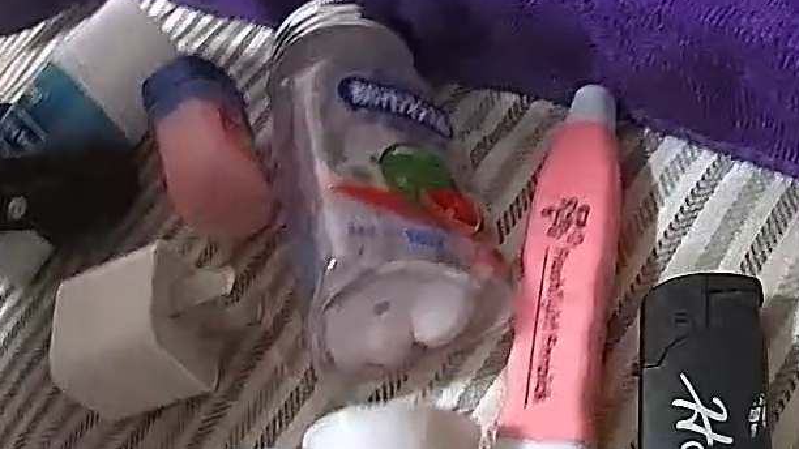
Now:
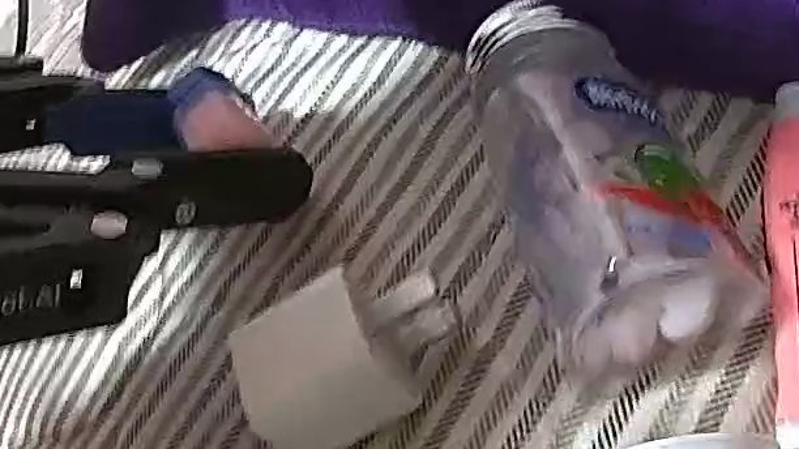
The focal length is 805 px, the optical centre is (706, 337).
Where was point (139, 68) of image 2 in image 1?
[39, 33]
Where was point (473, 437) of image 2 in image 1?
[239, 424]
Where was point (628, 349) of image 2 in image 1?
[381, 350]
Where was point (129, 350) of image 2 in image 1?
out of view
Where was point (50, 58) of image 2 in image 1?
out of view
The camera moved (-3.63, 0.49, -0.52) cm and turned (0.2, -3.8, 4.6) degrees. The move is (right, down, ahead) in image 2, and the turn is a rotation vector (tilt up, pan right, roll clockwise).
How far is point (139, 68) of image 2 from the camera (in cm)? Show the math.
Same point in image 1: (39, 33)
Lens distortion: too large to triangulate
Estimated depth ≈ 23.2 cm
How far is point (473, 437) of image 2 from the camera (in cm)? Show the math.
Same point in image 1: (239, 424)
Lens distortion: too large to triangulate
Estimated depth ≈ 15.2 cm
